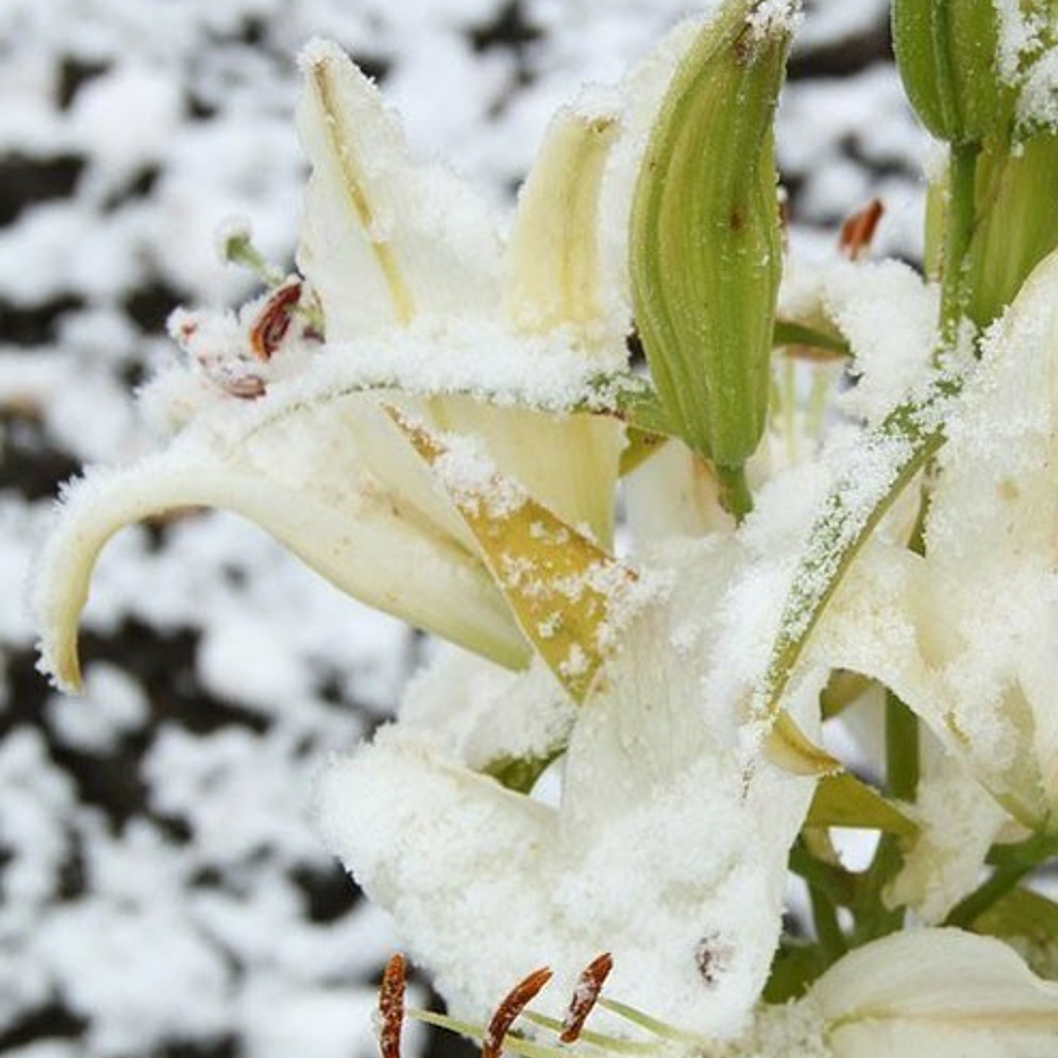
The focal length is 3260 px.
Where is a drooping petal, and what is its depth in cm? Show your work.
Position in the image: (679, 805)
Edge pixels: (666, 565), (696, 1029)
Apparent size = √((696 - 666)² + (1029 - 565)²) = 465 px
Physical size ≈ 8.3 cm
Depth = focal length · physical size / apparent size = 3260 · 8.3 / 465 = 58.2 cm
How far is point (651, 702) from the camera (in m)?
0.585
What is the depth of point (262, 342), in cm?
61.4
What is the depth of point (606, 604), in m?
0.587
